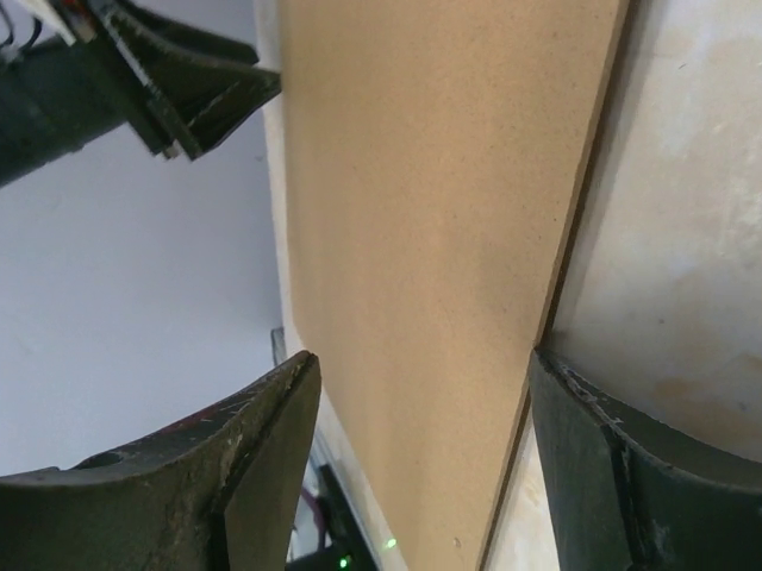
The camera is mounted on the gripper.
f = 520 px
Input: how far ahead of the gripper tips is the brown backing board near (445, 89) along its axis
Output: About 3.2 in
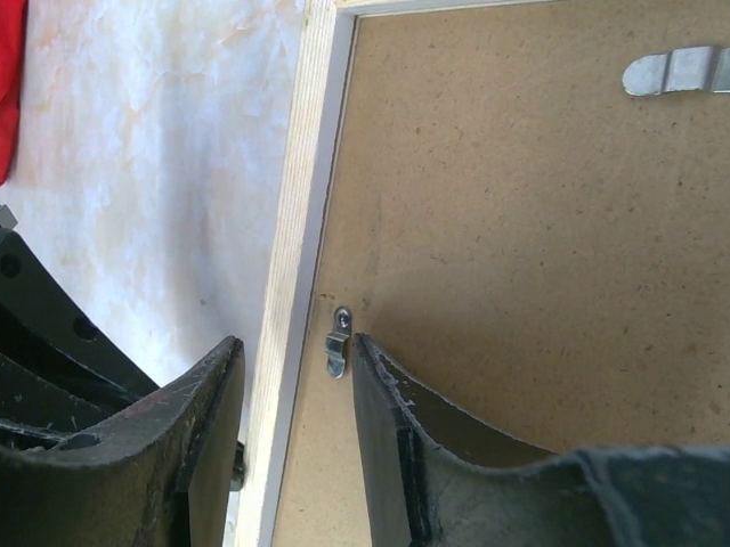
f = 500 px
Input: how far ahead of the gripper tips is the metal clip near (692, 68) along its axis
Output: About 0.3 in
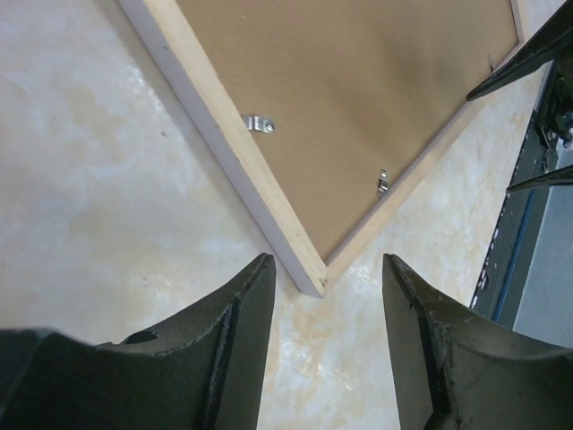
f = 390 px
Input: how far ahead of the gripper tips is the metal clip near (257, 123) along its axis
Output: About 3.9 in
